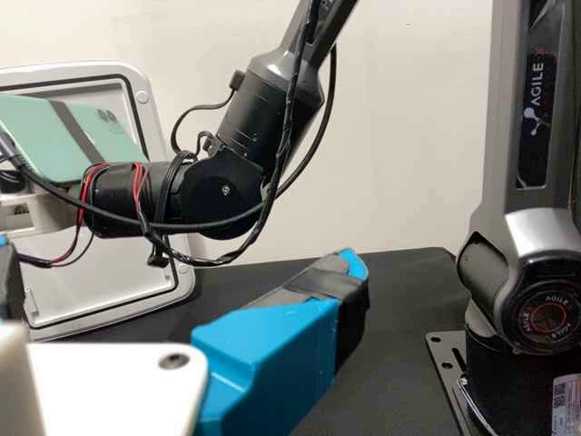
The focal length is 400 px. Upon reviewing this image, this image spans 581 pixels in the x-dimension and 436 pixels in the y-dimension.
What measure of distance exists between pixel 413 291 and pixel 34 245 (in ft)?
1.777

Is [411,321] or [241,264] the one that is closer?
[411,321]

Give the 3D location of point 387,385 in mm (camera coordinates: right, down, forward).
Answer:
(98, 166, 408)

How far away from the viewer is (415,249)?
733 mm

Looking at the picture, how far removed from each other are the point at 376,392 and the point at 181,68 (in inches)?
21.86

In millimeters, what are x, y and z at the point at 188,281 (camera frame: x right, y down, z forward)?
(-160, 98, 649)

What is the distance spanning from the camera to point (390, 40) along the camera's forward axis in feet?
2.138

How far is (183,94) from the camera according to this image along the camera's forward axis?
677 mm

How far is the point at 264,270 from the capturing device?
29.15 inches

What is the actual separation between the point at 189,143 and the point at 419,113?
0.402 m

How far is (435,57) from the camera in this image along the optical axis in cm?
65.7

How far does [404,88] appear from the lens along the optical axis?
2.203ft

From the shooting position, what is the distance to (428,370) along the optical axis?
42.2cm

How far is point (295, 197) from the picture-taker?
0.740 metres

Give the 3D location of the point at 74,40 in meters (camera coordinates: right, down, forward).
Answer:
(-0.336, -0.282, 0.650)

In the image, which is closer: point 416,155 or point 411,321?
point 411,321

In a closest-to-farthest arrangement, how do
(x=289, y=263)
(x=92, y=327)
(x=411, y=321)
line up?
(x=411, y=321), (x=92, y=327), (x=289, y=263)

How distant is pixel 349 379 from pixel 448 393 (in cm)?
9.5

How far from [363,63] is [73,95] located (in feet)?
1.420

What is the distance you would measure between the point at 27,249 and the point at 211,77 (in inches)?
14.74

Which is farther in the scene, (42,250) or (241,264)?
(241,264)

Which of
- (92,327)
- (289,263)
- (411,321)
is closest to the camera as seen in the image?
(411,321)

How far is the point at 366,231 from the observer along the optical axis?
0.742 m
